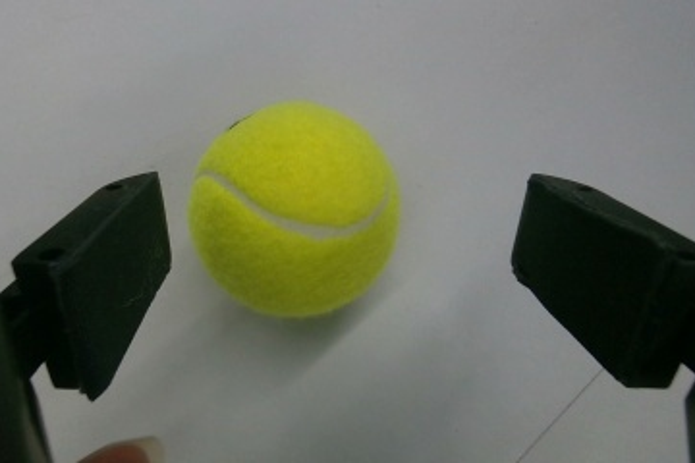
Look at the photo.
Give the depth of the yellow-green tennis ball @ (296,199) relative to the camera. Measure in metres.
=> 0.105 metres.
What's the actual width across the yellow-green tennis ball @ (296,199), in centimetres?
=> 5.9 centimetres.
